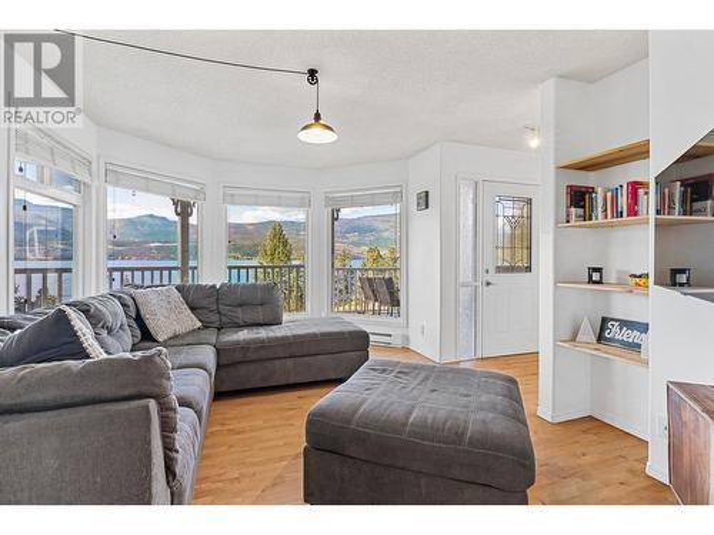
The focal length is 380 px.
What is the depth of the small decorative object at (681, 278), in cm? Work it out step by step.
Edges: (669, 277), (690, 277)
Real size ≈ 9.5 cm
Size in pixels = 690 − 669 = 21 px
Distance from the camera = focal length × real size ÷ size in pixels = 380 × 9.5 ÷ 21 = 171.9 cm
